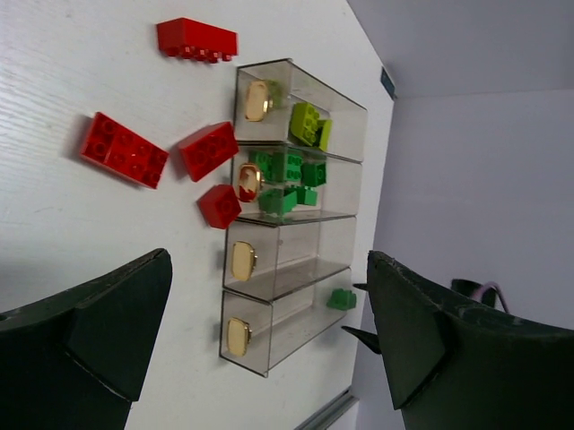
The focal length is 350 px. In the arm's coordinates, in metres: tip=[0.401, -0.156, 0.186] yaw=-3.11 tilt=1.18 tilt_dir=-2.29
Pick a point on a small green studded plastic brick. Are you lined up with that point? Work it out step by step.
Small green studded plastic brick: at (343, 299)
Spot straight below the gripper: (59, 224)
Offset right in the picture ≈ 0.387 m
Offset up in the picture ≈ -0.168 m
Picture right, in the arm's axes = (cos(yaw), sin(yaw)) = (cos(-3.11), sin(-3.11)) = (-1.000, -0.032)
Picture up, in the arm's axes = (-sin(yaw), cos(yaw)) = (0.032, -1.000)
Move = offset right × picture right + offset up × picture up = 0.387 × (-1.000, -0.032) + (-0.168) × (0.032, -1.000) = (-0.392, 0.156) m
Goal = tip + move = (0.401, -0.156) + (-0.392, 0.156) = (0.009, 0.000) m
Length of the move = √((-0.392)² + 0.156²) = 0.422 m
Lined up (within 0.02 m)? 0.422 ≥ 0.02, so no
